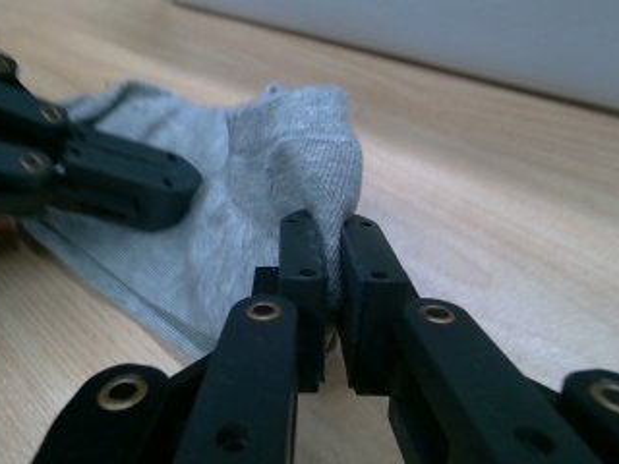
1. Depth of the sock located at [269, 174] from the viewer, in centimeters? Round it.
10 centimeters
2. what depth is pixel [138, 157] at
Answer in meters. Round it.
0.11 meters
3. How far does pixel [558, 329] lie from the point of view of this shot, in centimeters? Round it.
11 centimeters
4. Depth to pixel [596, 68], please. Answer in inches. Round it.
5 inches
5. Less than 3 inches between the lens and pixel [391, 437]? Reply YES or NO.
NO
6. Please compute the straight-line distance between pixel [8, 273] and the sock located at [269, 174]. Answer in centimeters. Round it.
12 centimeters
